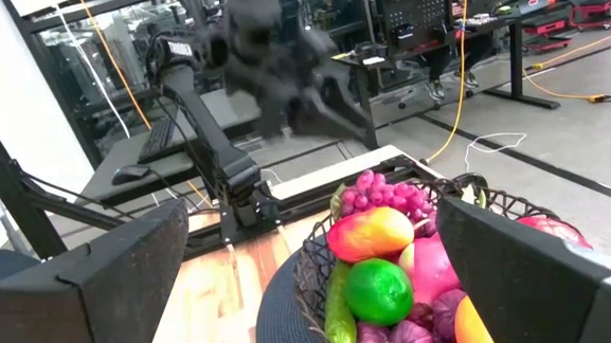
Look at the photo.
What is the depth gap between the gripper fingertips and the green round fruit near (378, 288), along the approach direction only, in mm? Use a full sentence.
Measured along the approach axis, the fingertips are short of the green round fruit near (378, 288) by 174 millimeters.
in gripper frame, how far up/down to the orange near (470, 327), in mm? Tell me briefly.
Go 183 millimeters down.
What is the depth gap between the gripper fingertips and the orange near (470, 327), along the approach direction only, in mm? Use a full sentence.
Measured along the approach axis, the fingertips are short of the orange near (470, 327) by 120 millimeters.
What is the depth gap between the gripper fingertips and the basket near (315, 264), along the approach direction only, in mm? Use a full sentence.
Measured along the approach axis, the fingertips are short of the basket near (315, 264) by 283 millimeters.
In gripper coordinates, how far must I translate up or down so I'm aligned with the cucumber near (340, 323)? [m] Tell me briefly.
You'd move 0.240 meters down.
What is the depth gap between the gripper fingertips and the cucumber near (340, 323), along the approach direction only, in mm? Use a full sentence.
Measured along the approach axis, the fingertips are short of the cucumber near (340, 323) by 177 millimeters.
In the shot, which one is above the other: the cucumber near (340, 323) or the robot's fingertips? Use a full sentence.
The robot's fingertips appear above the cucumber near (340, 323) in the shot.
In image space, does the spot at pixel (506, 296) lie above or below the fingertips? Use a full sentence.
In the shot, the spot at pixel (506, 296) is below the fingertips.
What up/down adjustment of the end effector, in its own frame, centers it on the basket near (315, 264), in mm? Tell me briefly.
It's 247 millimeters down in the gripper's frame.
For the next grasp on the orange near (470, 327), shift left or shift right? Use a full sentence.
Relative to the end effector, the orange near (470, 327) falls on the right.
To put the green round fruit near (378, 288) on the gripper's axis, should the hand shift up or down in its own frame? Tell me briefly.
Move the gripper down.
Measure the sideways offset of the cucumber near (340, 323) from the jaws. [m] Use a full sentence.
The horizontal offset in the image from the tool tip to the cucumber near (340, 323) is 0.047 meters right.
